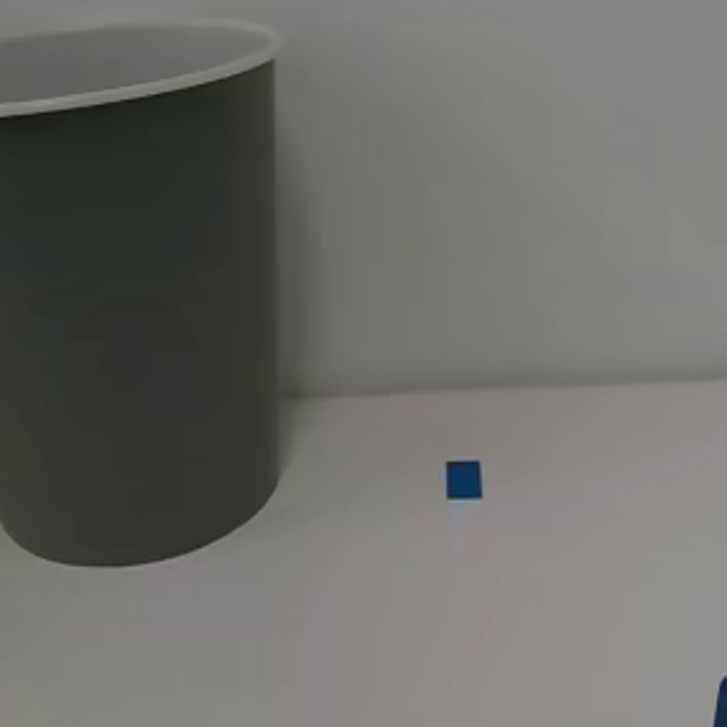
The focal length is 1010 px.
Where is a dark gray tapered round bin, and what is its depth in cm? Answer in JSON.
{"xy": [93, 269], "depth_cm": 40.8}
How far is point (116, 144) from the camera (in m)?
0.382
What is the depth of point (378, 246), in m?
0.596
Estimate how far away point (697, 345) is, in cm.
62.2
